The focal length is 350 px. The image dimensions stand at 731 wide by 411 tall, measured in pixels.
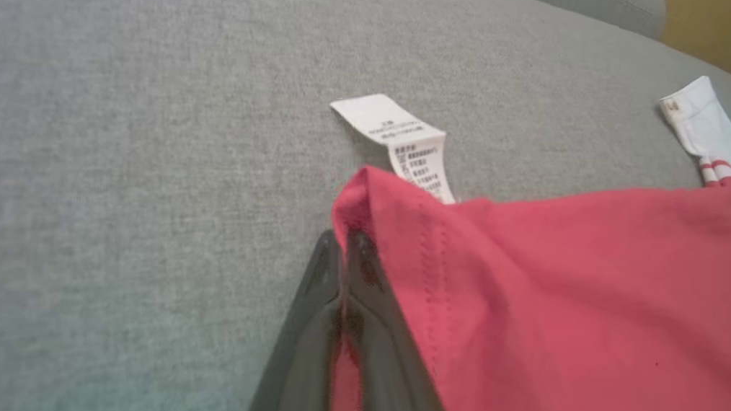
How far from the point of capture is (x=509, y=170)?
148mm

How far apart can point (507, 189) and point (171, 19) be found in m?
0.137

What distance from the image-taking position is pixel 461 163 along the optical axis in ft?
0.456

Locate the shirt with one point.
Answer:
(601, 312)

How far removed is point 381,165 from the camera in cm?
12.3

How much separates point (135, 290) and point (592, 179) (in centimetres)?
18.7

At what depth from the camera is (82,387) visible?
0.067m

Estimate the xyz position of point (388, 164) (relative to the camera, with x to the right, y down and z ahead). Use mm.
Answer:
(8, -14, 124)

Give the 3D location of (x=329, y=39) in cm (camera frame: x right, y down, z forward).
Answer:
(-1.4, -6.7, 14.2)

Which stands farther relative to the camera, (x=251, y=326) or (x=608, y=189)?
(x=608, y=189)

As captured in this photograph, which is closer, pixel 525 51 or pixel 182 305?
pixel 182 305

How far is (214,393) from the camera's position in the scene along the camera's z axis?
0.076m

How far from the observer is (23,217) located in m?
0.075

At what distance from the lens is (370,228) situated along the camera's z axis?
10.8 cm

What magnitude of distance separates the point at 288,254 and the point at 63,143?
6.5cm

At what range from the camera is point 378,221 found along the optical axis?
10.4 centimetres

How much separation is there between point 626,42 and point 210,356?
0.368 meters
